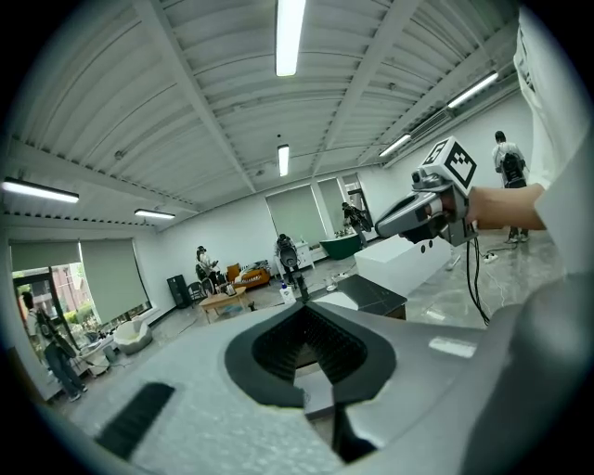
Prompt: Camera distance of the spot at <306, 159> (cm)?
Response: 351.8 centimetres

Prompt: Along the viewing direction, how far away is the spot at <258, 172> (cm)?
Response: 271.2 centimetres

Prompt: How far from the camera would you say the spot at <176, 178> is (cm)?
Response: 213.9 centimetres

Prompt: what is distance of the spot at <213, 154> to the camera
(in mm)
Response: 2034 millimetres

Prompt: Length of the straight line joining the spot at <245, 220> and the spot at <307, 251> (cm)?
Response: 219.7 centimetres

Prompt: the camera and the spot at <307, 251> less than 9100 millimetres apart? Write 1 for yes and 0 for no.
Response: 1

